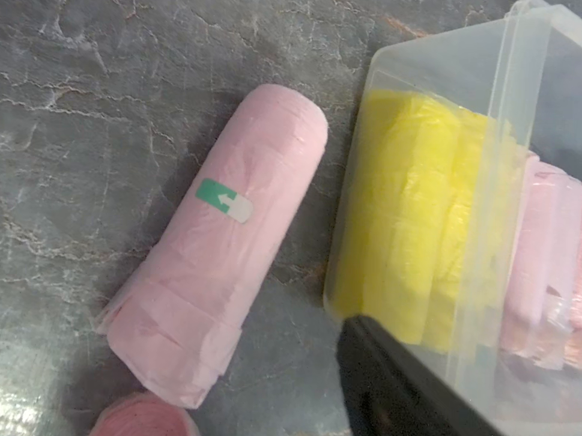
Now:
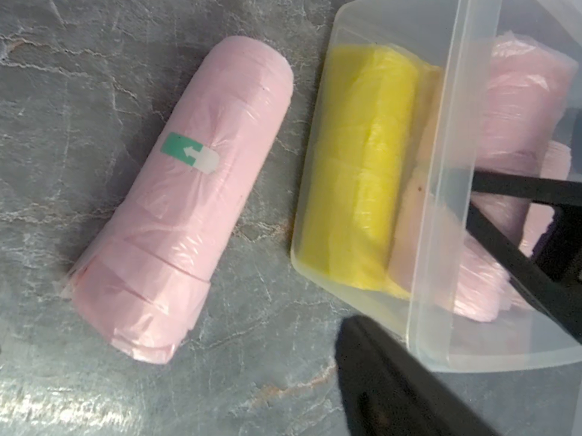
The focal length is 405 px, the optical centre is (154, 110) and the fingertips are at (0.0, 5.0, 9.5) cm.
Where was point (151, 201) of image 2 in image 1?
[185, 246]
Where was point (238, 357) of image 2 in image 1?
[268, 401]
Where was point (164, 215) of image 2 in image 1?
[198, 261]
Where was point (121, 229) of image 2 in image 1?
[156, 271]
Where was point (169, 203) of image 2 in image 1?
[203, 249]
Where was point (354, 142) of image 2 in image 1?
[390, 189]
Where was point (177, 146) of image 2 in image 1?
[211, 193]
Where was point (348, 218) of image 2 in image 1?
[383, 267]
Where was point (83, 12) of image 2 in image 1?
[125, 61]
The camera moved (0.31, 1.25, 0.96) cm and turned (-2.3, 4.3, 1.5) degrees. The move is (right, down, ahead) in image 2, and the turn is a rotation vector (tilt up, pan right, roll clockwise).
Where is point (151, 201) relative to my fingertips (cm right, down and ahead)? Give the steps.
Same point in image 1: (185, 246)
Lens distortion: small, but non-square pixels can throw off triangulation
Estimated depth ≈ 17.3 cm
Right of the camera ≈ -0.1 cm
Down from the camera ≈ 3.7 cm
Offset = (right, down, depth) − fingertips = (-0.1, 3.7, 17.3) − (0.0, 5.0, 9.5) = (-0.1, -1.3, 7.8) cm
Between the fingers? no
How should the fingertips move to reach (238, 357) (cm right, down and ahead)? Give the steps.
Same point in image 1: (268, 401)
Lens distortion: small, but non-square pixels can throw off triangulation
Estimated depth ≈ 24.9 cm
Right of the camera ≈ 5.2 cm
Down from the camera ≈ 14.3 cm
Offset = (right, down, depth) − fingertips = (5.2, 14.3, 24.9) − (0.0, 5.0, 9.5) = (5.2, 9.3, 15.4) cm
Between the fingers? no
